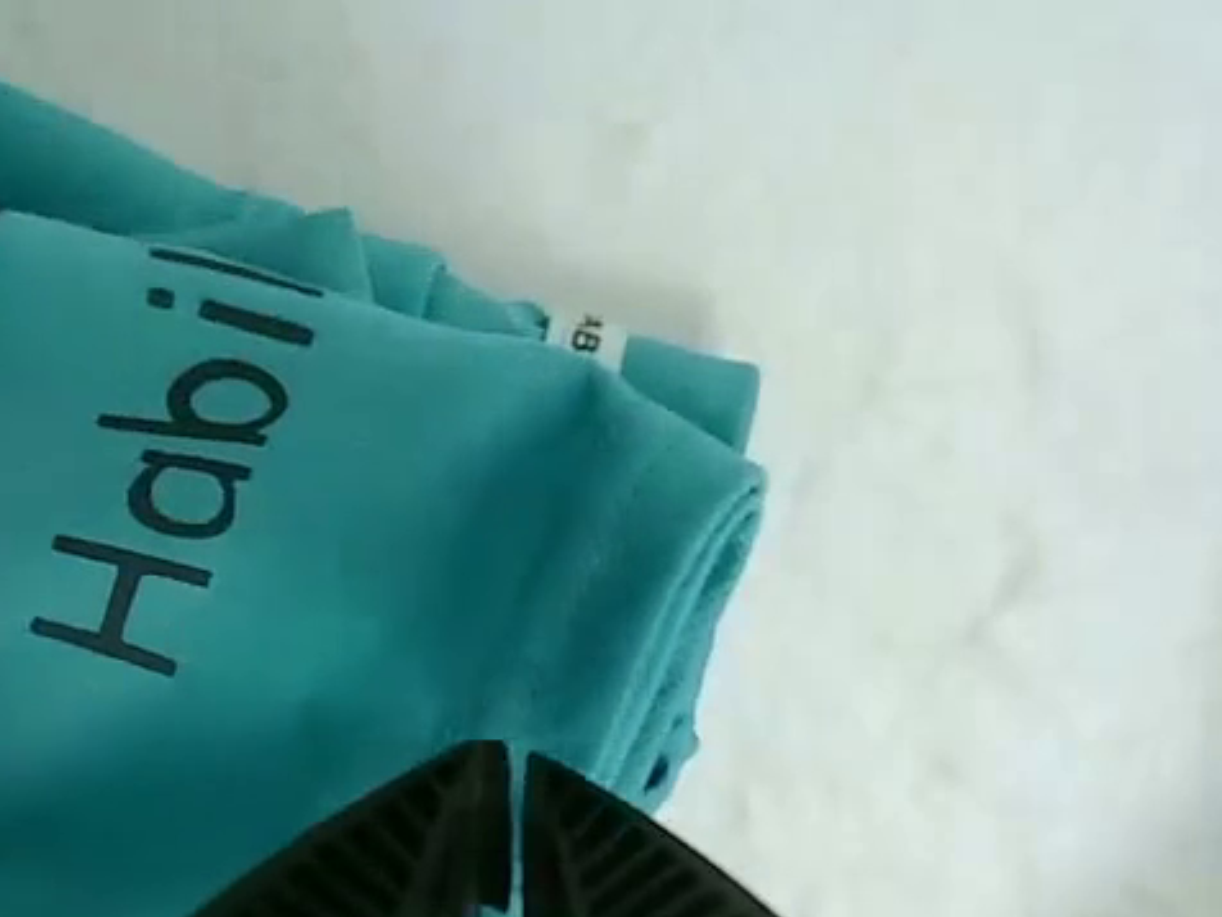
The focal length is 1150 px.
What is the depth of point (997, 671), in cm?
16.8
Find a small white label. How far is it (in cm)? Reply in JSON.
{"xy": [609, 345], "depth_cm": 15.3}
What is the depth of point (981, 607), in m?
0.166
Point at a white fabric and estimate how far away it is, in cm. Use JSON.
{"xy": [1033, 250], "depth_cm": 15.6}
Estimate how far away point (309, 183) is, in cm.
15.4
